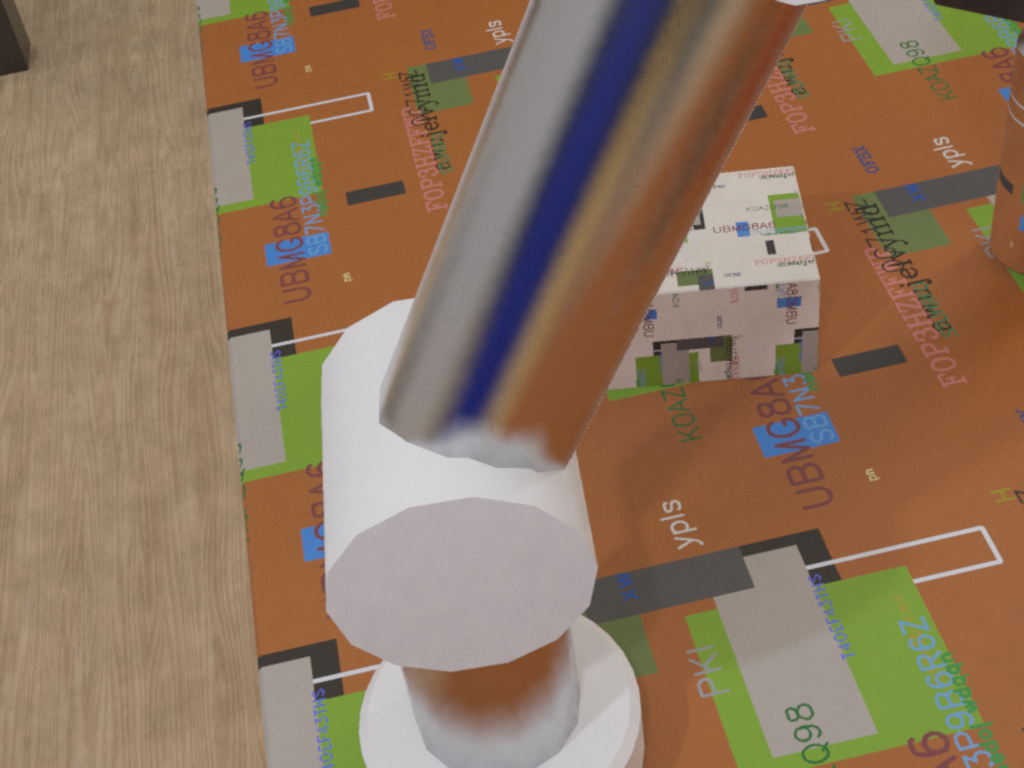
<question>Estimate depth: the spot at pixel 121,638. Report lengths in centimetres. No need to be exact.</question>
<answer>191 centimetres.</answer>
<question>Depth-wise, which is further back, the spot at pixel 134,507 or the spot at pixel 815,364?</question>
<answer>The spot at pixel 134,507.</answer>
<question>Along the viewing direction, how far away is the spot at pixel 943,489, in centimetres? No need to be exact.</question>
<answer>72 centimetres.</answer>
